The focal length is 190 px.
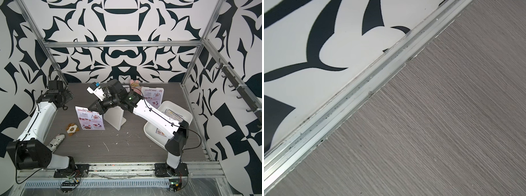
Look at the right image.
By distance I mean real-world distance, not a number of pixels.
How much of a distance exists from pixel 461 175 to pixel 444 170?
1.12 inches

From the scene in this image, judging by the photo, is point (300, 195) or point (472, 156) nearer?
point (472, 156)

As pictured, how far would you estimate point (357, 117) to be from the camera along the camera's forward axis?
34.1 centimetres

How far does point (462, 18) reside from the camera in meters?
0.372

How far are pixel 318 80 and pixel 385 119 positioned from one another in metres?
0.117

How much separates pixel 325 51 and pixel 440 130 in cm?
20.4

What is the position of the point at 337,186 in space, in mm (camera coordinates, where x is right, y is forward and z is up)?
(-77, 315, -120)

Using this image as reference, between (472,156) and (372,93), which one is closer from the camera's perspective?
(472,156)

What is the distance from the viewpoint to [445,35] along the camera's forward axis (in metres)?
0.364

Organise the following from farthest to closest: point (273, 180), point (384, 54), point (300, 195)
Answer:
point (384, 54), point (273, 180), point (300, 195)

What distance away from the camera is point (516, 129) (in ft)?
0.961

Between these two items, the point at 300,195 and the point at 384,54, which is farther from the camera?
the point at 384,54

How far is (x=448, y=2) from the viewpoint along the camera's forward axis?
411 millimetres

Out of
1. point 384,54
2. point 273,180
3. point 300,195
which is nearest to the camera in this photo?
point 300,195

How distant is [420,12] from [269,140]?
0.329 m

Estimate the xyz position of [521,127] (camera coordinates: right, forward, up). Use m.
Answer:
(0.220, 0.292, -0.049)

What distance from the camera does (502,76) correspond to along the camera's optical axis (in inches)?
12.76

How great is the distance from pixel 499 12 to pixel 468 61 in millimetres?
134

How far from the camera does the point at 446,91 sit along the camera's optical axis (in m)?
0.331

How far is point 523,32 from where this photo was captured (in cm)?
34.5

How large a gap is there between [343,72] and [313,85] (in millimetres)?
50

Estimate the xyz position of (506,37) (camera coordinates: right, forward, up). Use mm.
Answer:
(220, 347, 117)

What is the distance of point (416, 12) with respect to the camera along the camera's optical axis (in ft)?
1.314
